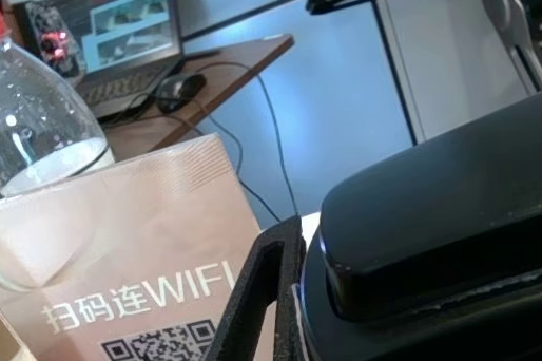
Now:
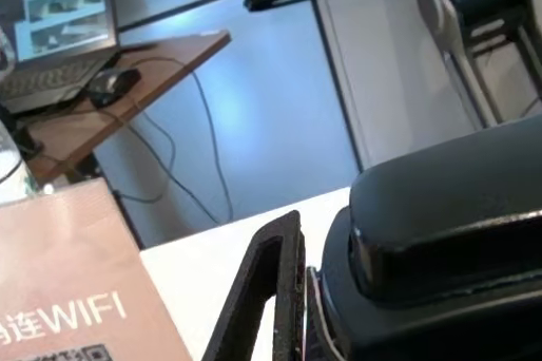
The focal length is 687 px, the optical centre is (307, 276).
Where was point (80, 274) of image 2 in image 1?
[189, 242]
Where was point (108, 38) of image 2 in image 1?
[172, 47]
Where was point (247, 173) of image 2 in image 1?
[310, 174]
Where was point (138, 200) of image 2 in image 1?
hidden
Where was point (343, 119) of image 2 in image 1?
[405, 122]
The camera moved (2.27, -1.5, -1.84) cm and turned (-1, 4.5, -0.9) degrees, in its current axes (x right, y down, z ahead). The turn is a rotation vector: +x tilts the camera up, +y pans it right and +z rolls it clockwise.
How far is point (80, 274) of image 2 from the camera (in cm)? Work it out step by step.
In image 1: (189, 242)
Lens distortion: small
Without the rotation = (189, 242) rotated by (1, -4.5, 0.9) degrees = (133, 227)
Shift in x = 133 - 80 = 53 px
Pixels from centre = 133 - 307 = -174 px
Depth = (focal length * move right - pixels from centre * move ahead) / shift = (687 * 2.27 - (-174) * (-1.84)) / 53 = (1559.49 - 320.16) / 53 = 1239.33 / 53 = 23.4 cm
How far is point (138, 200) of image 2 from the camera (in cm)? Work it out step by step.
In image 1: hidden, so can't triangulate
Depth ~ 174.1 cm
